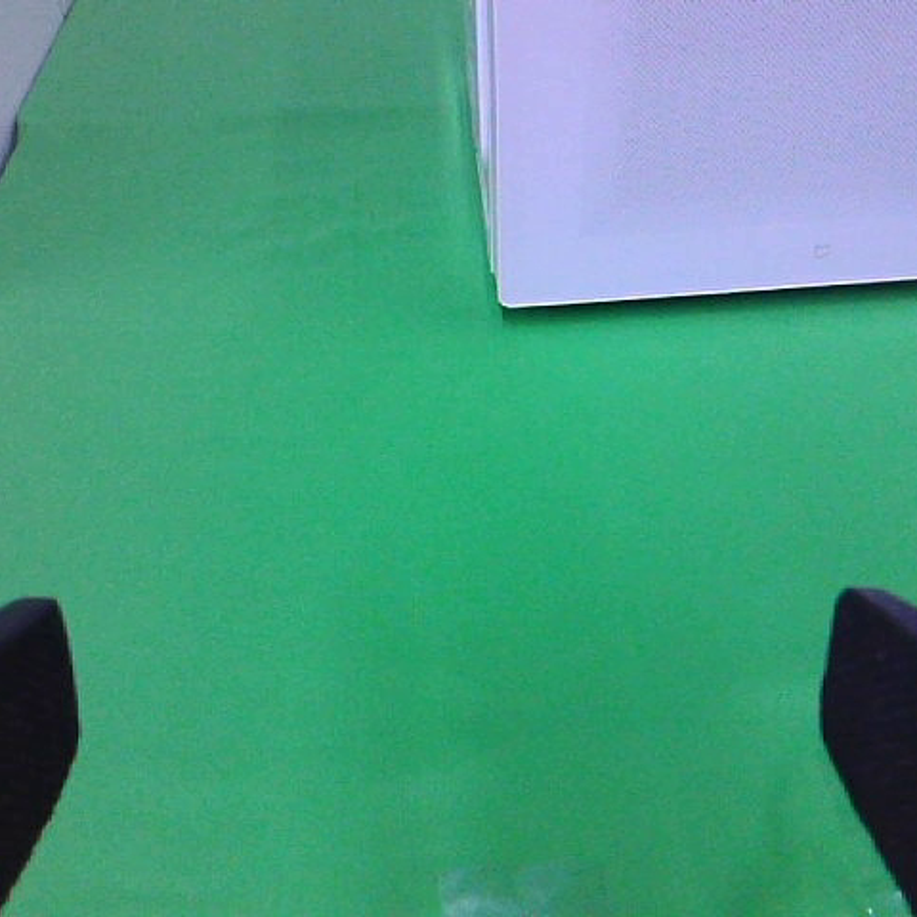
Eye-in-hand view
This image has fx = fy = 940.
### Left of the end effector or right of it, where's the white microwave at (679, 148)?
right

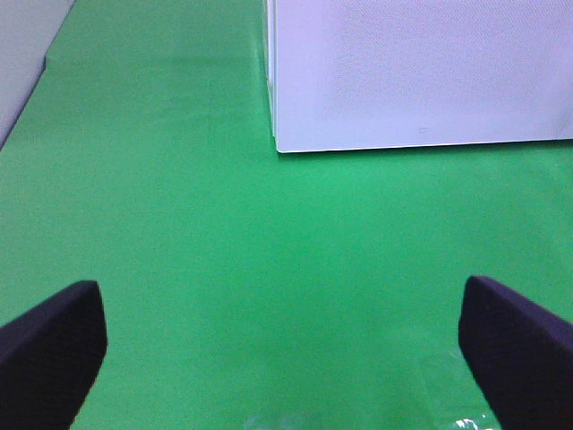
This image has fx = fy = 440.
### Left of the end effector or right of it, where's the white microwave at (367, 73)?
right

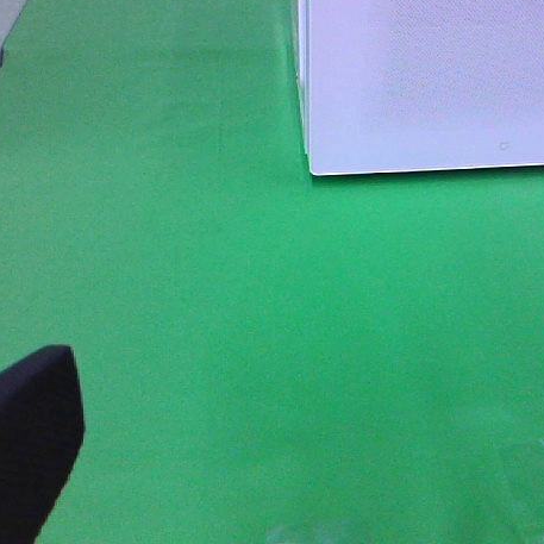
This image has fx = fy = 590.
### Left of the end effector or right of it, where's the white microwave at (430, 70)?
right

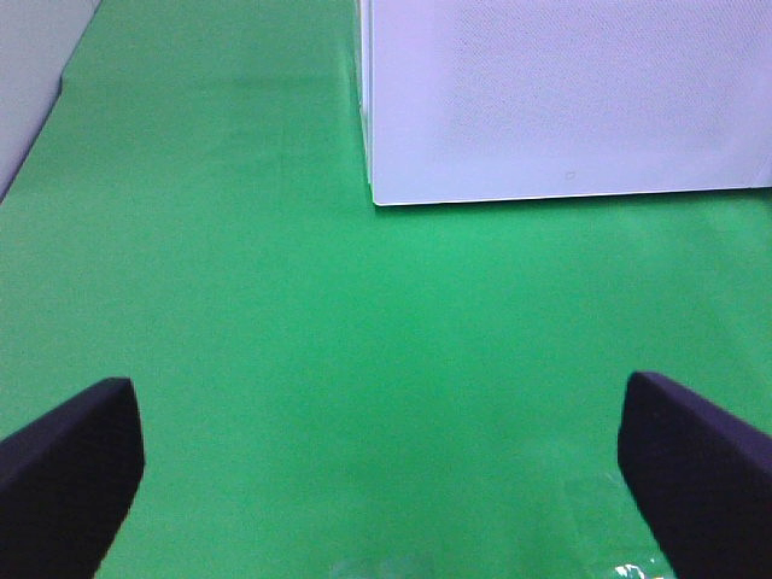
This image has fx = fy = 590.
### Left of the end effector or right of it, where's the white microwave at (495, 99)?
right

